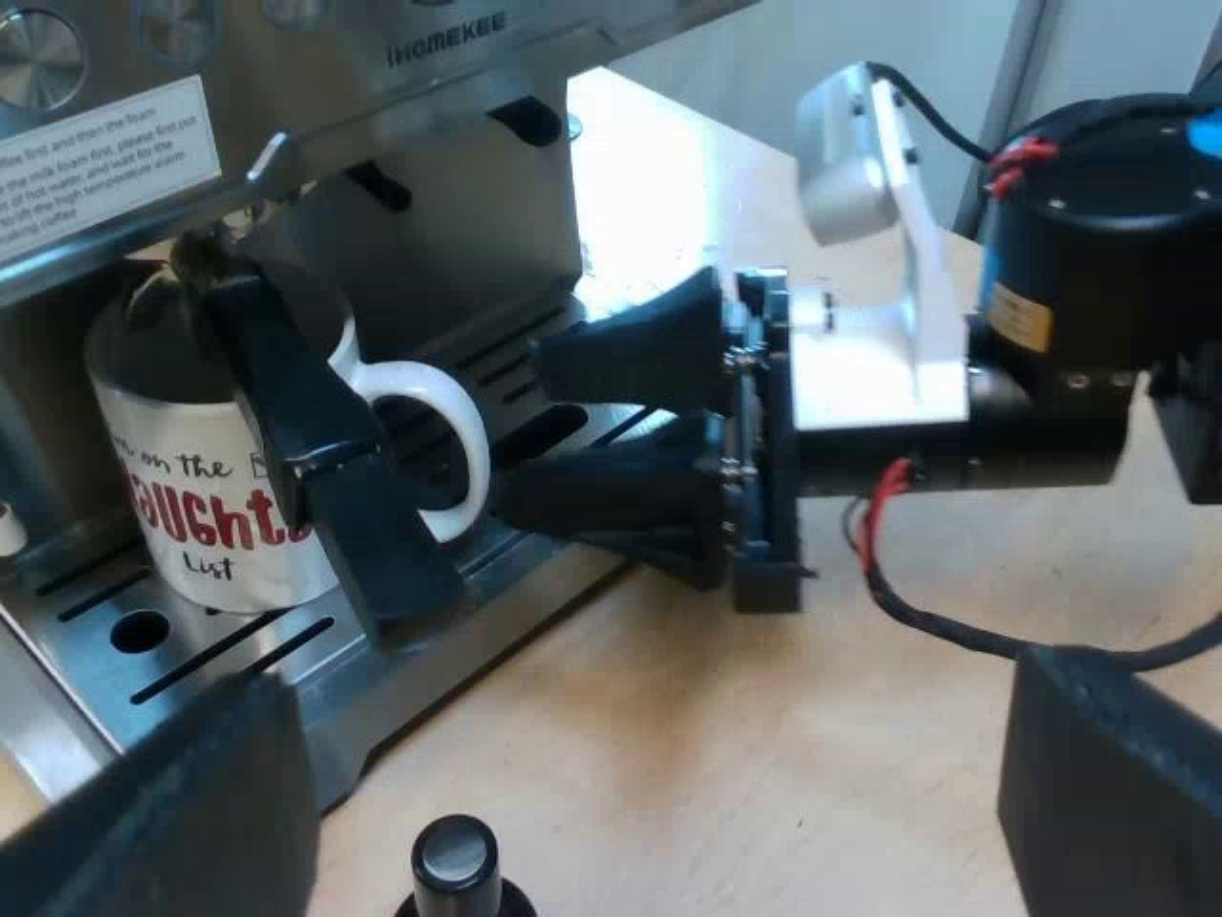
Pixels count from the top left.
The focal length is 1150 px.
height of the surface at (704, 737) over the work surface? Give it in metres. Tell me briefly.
Relative to the work surface, the height of the surface at (704, 737) is 0.000 m.
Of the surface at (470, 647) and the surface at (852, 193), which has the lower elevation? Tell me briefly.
The one that's lower is the surface at (470, 647).
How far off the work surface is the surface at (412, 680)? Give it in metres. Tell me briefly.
The surface at (412, 680) is 0.040 m above the work surface.
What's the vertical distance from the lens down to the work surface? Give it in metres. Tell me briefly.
The camera is 0.375 m above the work surface.
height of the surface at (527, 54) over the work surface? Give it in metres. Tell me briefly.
Relative to the work surface, the height of the surface at (527, 54) is 0.241 m.
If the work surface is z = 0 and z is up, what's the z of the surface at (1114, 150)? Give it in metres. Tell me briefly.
Measured up from the work surface, the surface at (1114, 150) is at 0.229 m.
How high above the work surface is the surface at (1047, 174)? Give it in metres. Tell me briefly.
Measured up from the work surface, the surface at (1047, 174) is at 0.225 m.
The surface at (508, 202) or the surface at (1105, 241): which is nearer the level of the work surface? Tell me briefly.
Of the surface at (508, 202) and the surface at (1105, 241), the surface at (508, 202) is lower.
